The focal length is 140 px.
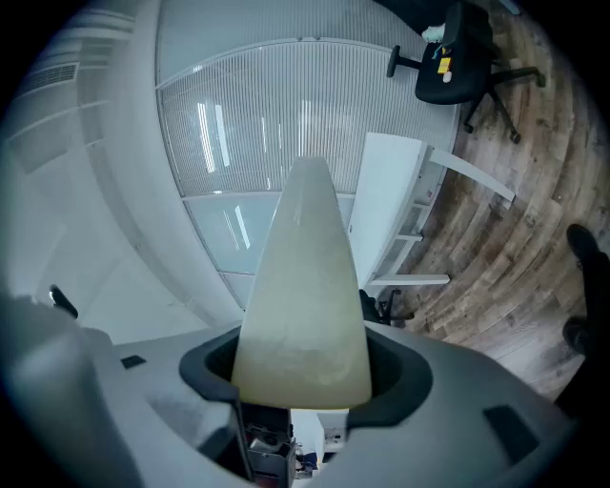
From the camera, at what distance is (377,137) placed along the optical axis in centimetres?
57.9

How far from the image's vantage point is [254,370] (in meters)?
0.056

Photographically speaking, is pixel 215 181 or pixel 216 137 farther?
pixel 215 181

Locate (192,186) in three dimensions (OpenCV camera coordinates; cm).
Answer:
(-101.6, -51.8, 103.0)

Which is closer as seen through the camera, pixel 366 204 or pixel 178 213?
pixel 366 204

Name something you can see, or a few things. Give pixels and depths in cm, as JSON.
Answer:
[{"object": "board", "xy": [305, 287], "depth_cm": 8.9}]

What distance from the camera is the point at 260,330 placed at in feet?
0.231

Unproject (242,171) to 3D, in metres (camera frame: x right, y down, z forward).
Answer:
(-0.478, -0.551, 0.958)

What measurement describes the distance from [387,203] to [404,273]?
1177 mm

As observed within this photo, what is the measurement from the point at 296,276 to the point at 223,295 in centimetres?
262.3

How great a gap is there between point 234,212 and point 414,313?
188.8 centimetres

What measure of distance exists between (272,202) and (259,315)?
113.6 cm

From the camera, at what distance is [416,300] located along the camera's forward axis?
1.085 m

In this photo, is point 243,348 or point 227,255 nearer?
point 243,348

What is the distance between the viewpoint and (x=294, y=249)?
10.6 cm

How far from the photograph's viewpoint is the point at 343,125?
28.64 inches

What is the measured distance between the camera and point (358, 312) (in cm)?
7.7

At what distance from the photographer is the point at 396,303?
4.686 ft
